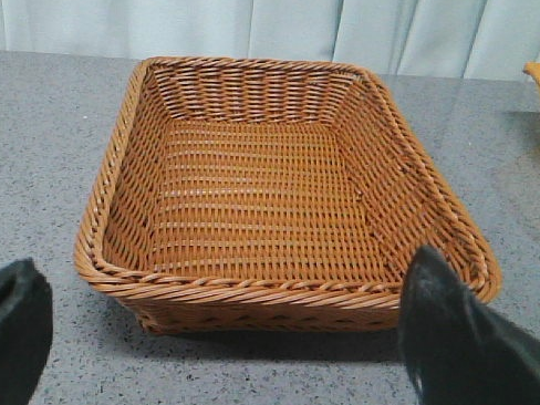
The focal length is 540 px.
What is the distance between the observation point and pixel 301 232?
42.1cm

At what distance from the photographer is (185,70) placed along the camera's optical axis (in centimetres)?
54.2

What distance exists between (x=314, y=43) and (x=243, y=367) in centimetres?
51.6

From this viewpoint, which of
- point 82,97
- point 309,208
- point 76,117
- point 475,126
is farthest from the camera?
point 475,126

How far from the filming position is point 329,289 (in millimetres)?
292

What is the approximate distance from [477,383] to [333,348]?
0.882 feet

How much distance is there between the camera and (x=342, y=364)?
0.34 metres

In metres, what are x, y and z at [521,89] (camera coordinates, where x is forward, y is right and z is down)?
(0.759, 0.341, -0.155)

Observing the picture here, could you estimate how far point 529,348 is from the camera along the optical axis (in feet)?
0.25

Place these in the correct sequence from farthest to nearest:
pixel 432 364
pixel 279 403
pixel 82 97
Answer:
pixel 82 97, pixel 279 403, pixel 432 364

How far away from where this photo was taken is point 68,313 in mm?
340

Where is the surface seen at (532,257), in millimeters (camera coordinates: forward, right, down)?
(445, 206, 43)

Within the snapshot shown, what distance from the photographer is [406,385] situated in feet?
1.07

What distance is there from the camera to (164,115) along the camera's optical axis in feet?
1.75

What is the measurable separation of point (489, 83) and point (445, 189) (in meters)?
0.45

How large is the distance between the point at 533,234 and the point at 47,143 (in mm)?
442

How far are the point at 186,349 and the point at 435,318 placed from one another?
25.8cm

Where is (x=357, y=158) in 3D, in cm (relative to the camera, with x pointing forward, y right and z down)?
(49.7, 8.0, -4.0)

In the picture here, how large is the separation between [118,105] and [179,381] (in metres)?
0.37

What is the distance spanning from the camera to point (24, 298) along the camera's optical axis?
8.6 centimetres

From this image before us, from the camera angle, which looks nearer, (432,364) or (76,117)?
(432,364)

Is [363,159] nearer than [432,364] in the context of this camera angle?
No
